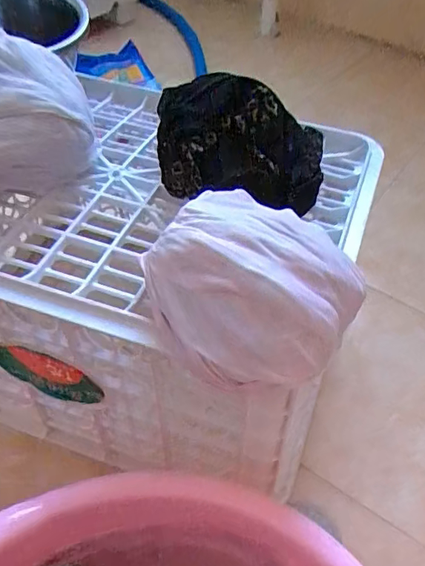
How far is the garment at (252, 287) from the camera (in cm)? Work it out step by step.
Opposite edges: (144, 284), (364, 284)
True span ≈ 14.8 cm
Span in the image = 364 - 144 = 220 px
Focal length ≈ 480 px
Depth = focal length × true span / span in the image = 480 × 14.8 / 220 = 32.3 cm
